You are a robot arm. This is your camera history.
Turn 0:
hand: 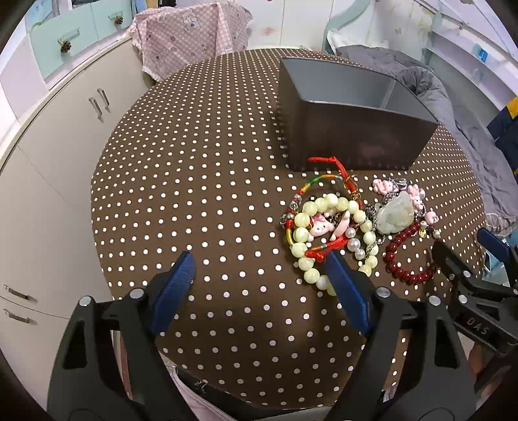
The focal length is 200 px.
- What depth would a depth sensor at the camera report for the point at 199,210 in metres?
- 0.144 metres.
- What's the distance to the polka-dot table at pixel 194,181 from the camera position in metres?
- 0.158 metres.
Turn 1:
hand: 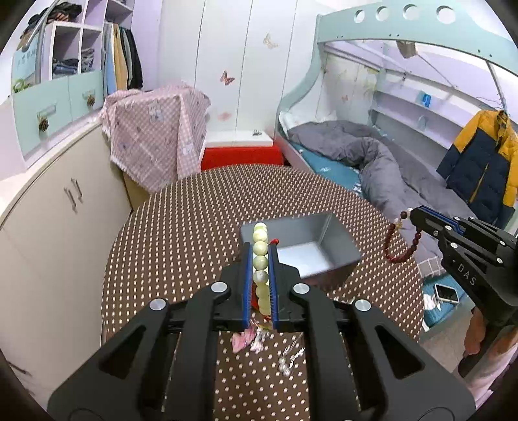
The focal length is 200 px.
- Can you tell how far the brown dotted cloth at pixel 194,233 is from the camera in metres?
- 0.320 metres.
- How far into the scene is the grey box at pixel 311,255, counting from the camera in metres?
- 0.300 metres.
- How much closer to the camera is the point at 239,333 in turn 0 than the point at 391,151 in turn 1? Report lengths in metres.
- 1.141 metres.
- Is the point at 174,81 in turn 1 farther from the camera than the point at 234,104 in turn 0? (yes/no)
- Yes.
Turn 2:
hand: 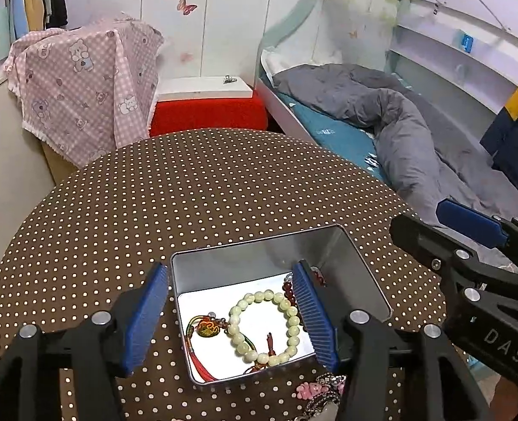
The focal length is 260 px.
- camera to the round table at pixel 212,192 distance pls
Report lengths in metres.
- 0.320 metres.
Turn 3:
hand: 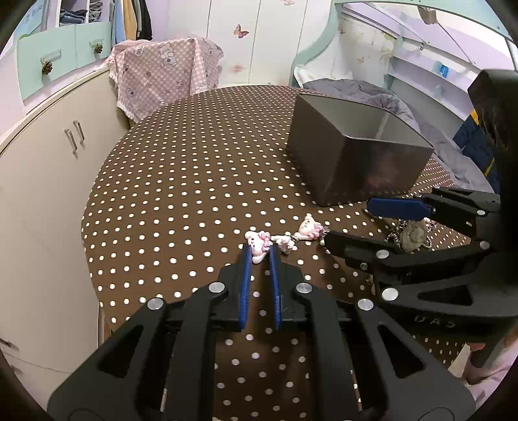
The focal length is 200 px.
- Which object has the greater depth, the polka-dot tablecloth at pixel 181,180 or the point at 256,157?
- The point at 256,157.
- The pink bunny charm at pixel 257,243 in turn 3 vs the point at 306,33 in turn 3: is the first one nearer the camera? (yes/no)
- Yes.
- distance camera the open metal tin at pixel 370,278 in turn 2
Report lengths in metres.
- 0.186 metres.
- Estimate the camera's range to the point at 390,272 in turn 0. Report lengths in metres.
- 0.118 metres.
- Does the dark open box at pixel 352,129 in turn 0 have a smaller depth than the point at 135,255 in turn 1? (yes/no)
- Yes.
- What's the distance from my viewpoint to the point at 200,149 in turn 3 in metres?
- 0.206 metres.
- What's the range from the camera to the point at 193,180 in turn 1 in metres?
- 0.447 metres.
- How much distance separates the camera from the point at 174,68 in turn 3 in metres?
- 0.765 metres.
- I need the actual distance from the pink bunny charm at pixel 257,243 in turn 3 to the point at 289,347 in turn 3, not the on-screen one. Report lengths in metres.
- 0.068 metres.
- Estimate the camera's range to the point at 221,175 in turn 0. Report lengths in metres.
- 0.162 metres.
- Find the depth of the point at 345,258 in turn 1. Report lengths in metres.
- 0.256 metres.
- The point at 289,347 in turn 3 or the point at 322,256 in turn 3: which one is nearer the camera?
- The point at 289,347 in turn 3.
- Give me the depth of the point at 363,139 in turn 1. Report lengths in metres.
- 1.108 metres.
